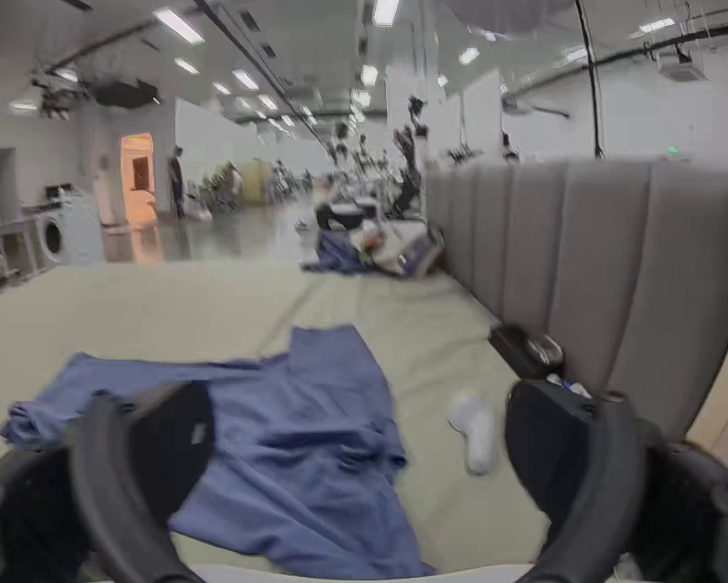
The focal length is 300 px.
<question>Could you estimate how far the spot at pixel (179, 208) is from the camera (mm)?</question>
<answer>5761 millimeters.</answer>
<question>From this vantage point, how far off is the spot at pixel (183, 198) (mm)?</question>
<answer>5704 millimeters.</answer>
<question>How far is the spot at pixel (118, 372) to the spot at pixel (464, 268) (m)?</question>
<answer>0.846 meters.</answer>
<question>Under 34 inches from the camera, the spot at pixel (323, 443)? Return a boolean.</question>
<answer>True</answer>
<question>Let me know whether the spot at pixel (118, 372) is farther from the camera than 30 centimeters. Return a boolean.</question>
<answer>True</answer>
